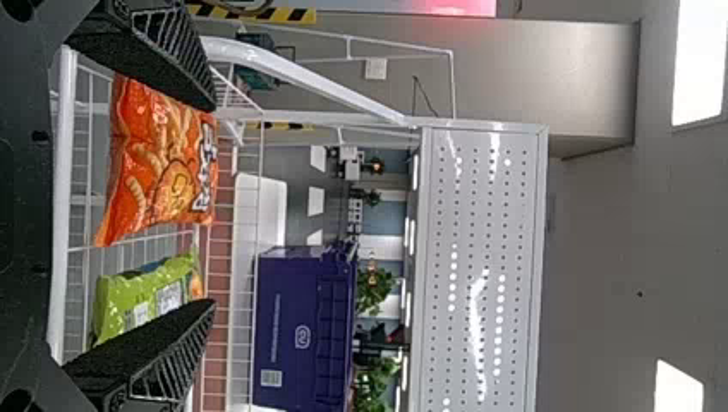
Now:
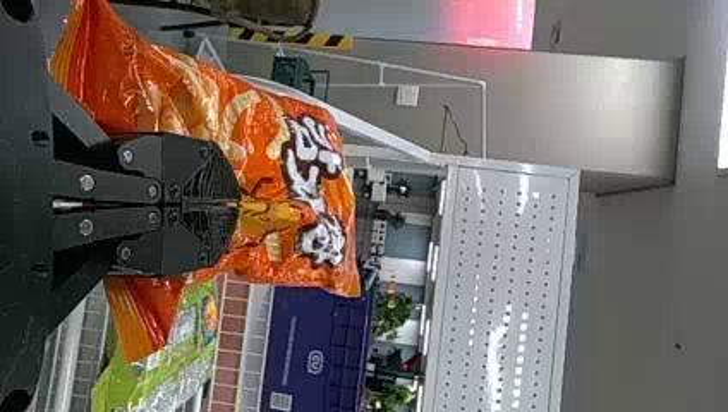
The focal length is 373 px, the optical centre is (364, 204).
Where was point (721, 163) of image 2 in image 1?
[675, 121]
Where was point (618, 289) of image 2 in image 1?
[586, 247]
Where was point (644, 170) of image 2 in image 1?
[606, 132]
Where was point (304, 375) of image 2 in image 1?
[292, 349]
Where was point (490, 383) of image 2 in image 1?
[473, 334]
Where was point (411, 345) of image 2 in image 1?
[393, 319]
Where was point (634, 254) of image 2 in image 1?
[599, 213]
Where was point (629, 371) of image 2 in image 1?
[597, 322]
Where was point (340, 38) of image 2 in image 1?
[303, 12]
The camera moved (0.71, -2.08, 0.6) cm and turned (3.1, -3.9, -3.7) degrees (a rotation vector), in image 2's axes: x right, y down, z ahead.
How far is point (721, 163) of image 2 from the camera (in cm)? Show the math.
Match in image 1: (675, 121)
Lens distortion: small
Without the rotation = (675, 121) rotated by (-3.1, 3.9, 3.7) degrees = (722, 159)
Parallax in y = 159 - 163 = -4 px, too small to triangulate
Depth by eye ≈ 176.8 cm
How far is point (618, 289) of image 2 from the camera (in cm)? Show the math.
Match in image 1: (586, 247)
Lens distortion: small
Without the rotation = (586, 247) rotated by (-3.1, 3.9, 3.7) degrees = (620, 286)
Parallax in y = 286 - 289 = -3 px, too small to triangulate
Depth by eye ≈ 240.2 cm
